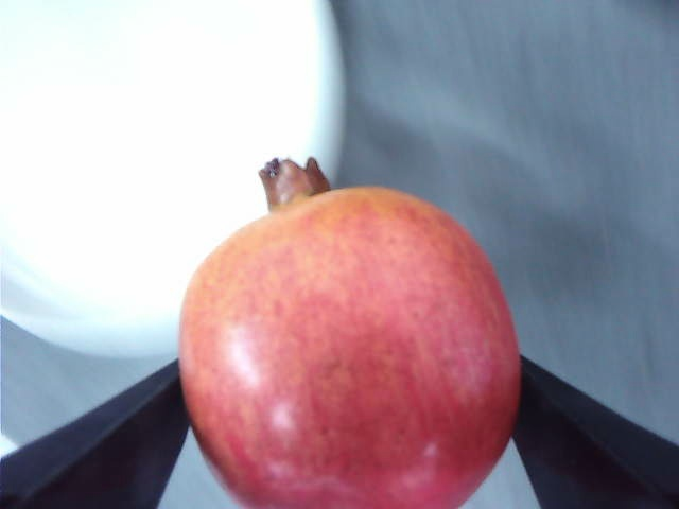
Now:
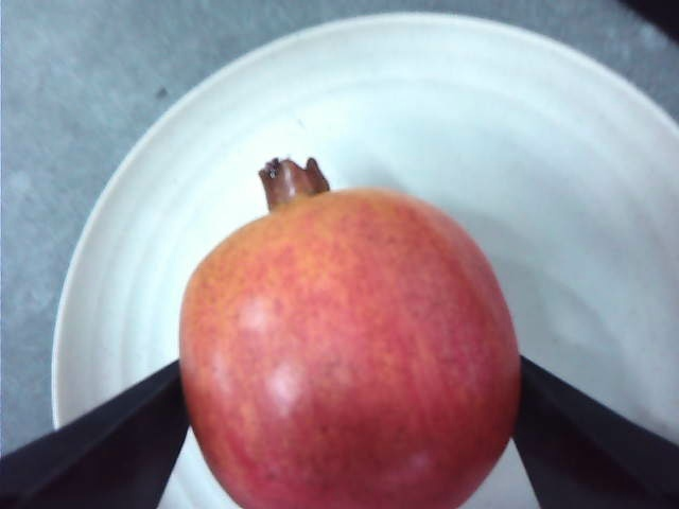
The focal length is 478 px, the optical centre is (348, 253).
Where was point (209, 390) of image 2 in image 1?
moved
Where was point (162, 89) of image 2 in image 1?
out of view
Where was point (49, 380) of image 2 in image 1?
out of view
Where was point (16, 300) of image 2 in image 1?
out of view
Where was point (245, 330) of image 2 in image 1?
moved
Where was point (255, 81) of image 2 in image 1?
out of view
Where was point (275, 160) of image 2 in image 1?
moved
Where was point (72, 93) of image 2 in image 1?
out of view
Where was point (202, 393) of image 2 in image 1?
moved
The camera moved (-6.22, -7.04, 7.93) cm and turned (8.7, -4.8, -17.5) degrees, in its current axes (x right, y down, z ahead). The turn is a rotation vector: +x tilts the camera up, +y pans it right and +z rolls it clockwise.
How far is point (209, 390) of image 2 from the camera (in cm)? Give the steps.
In image 1: it moved, so can't triangulate
Depth by eye ≈ 8.6 cm
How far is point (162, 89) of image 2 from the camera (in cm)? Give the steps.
In image 1: out of view, so can't triangulate
Depth by eye ≈ 20.5 cm
